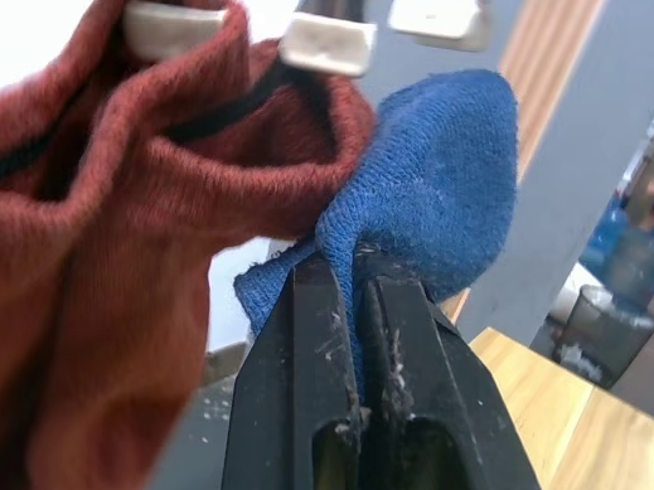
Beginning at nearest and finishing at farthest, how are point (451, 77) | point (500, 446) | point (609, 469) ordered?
point (500, 446), point (451, 77), point (609, 469)

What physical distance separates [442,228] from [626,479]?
301 millimetres

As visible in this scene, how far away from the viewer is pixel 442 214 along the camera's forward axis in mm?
111

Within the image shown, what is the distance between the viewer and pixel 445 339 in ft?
0.24

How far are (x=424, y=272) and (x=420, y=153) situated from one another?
0.03 metres

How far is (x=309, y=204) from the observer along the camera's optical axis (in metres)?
0.10

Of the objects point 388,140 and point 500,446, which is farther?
point 388,140

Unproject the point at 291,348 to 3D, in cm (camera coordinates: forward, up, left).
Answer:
(6.7, -1.4, 0.5)

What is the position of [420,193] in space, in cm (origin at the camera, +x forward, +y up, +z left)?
(10.4, 1.1, -1.9)

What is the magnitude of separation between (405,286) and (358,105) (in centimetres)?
5.1

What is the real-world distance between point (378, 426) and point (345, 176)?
49mm

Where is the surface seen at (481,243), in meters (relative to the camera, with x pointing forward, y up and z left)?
(0.121, 0.000, -0.037)

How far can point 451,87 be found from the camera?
0.373ft

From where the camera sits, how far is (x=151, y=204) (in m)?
0.09

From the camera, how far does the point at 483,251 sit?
122 mm

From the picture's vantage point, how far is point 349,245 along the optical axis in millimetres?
88

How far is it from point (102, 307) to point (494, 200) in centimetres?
9.3

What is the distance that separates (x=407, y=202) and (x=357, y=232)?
0.02m

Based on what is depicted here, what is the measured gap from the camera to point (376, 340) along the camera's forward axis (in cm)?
7.0

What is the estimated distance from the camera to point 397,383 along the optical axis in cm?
6.3

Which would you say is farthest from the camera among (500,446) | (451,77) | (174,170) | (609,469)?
(609,469)

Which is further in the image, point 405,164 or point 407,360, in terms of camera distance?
point 405,164

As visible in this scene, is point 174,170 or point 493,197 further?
point 493,197
